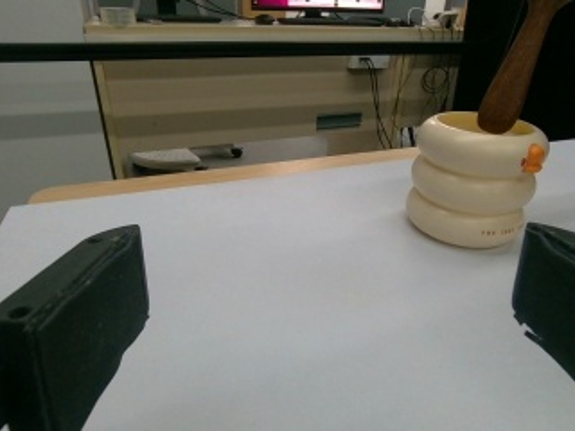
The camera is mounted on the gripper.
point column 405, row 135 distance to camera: 1783 millimetres
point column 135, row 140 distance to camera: 1394 millimetres
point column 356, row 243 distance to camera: 340 millimetres
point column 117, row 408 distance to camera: 196 millimetres
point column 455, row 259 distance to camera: 321 millimetres
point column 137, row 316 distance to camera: 86 millimetres
